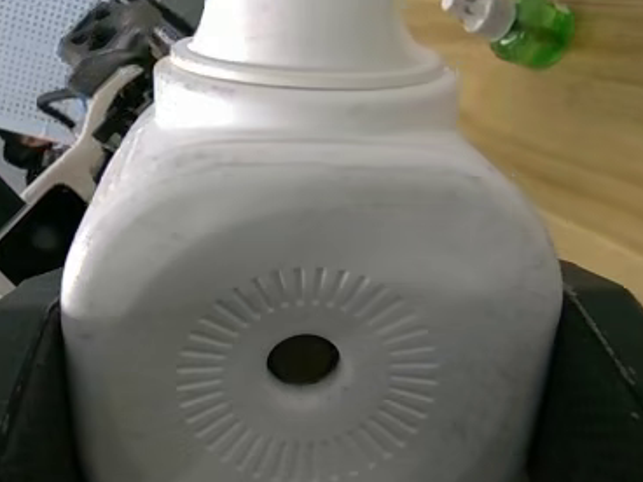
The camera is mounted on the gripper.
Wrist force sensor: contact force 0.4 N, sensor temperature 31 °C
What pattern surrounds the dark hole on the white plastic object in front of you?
A ring of short radial lines
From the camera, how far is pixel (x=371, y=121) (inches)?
2.8 in.
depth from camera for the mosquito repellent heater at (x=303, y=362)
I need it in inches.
3.1 in.
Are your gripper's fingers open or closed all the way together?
They are open, with a white object between them.
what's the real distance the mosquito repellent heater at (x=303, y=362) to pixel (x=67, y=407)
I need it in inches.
1.1 in.
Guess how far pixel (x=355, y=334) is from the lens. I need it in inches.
3.0 in.
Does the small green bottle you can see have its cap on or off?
Cap on
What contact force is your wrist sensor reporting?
0.4 N
